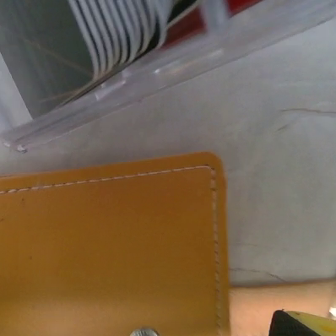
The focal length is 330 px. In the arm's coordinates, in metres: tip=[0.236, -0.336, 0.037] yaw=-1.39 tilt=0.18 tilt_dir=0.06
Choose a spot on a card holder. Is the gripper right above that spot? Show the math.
Card holder: at (94, 270)
Where the gripper would land: (124, 322)
Offset right in the image ≈ -0.008 m
Offset up in the image ≈ 0.017 m
Image right, in the arm's axes = (cos(yaw), sin(yaw)) = (cos(-1.39), sin(-1.39)) = (0.180, -0.984)
Image up, in the arm's axes = (-sin(yaw), cos(yaw)) = (0.984, 0.180)
Move = offset right × image right + offset up × image up = -0.008 × (0.180, -0.984) + 0.017 × (0.984, 0.180) = (0.015, 0.011) m
Goal = tip + move = (0.236, -0.336) + (0.015, 0.011) = (0.251, -0.325) m
Length of the move = √(0.015² + 0.011²) = 0.019 m
Lined up (within 0.02 m)? 0.019 < 0.02, so yes
